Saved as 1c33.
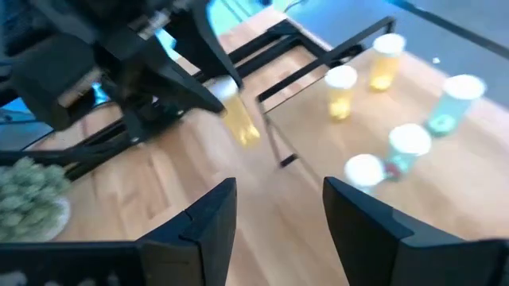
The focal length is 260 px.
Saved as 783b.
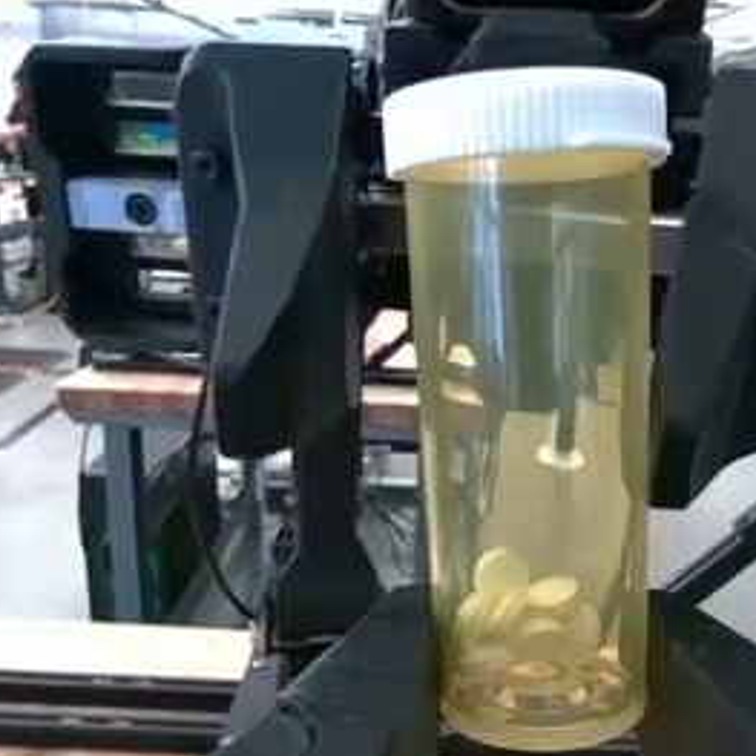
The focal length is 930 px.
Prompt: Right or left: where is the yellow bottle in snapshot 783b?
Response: right

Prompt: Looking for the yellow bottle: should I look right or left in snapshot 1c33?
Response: right

